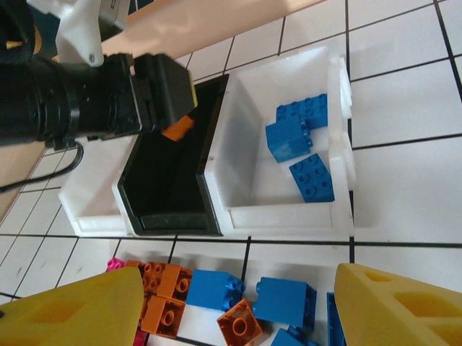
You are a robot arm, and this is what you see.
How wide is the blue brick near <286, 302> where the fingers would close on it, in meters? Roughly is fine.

0.03

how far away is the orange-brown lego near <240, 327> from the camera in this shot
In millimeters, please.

236

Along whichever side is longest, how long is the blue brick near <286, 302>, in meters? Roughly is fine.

0.05

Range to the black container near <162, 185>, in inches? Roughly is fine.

15

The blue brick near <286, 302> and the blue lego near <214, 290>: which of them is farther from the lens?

blue lego

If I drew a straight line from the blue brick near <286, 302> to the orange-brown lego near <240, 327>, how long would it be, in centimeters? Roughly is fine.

5

